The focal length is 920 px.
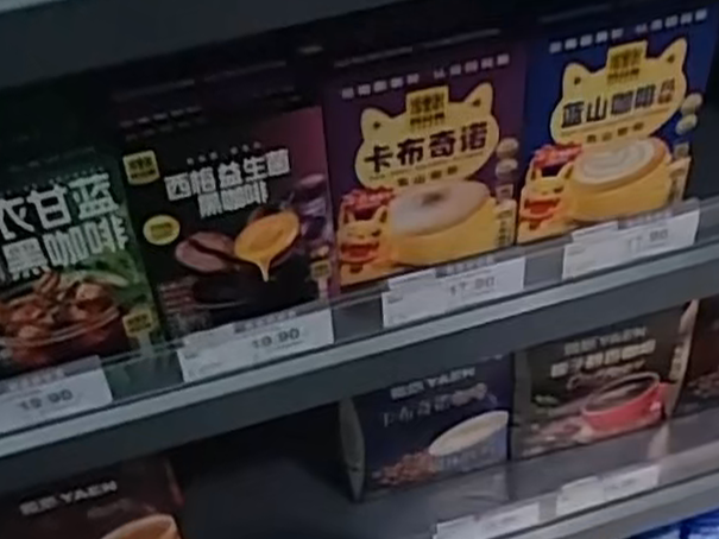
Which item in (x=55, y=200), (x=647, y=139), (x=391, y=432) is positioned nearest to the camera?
(x=55, y=200)

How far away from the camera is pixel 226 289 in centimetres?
60.7

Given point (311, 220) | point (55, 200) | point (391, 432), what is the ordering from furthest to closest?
point (391, 432) → point (311, 220) → point (55, 200)

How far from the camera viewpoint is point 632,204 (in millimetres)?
688

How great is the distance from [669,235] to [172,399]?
360 millimetres

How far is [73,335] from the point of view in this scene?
58.1cm

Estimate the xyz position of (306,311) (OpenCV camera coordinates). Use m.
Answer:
(-0.034, 0.027, 0.590)

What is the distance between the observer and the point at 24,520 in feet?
2.437

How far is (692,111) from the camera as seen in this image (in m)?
0.651

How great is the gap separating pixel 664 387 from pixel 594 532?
153mm

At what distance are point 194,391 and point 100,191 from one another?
147mm

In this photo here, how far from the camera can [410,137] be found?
0.587 m

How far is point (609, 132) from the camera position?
2.112 ft

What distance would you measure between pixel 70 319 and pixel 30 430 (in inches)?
2.94

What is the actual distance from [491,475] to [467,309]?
12.49 inches

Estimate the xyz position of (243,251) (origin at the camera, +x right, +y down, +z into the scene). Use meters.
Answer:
(-0.075, -0.012, 0.591)

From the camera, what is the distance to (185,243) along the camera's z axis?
573mm

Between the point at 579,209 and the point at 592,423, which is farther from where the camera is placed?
the point at 592,423

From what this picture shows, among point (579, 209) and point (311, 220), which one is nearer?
point (311, 220)

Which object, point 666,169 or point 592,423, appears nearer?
point 666,169

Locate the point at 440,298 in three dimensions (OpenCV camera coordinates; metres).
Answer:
(0.054, 0.019, 0.618)

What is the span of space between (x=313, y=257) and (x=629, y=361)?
0.380m

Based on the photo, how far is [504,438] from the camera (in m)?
0.885
